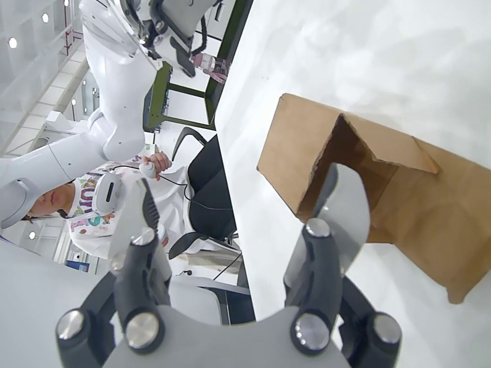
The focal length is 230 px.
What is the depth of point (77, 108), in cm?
554.0
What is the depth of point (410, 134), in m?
0.175
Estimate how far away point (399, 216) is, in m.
0.173
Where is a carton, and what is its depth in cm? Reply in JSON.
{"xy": [450, 213], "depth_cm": 14.1}
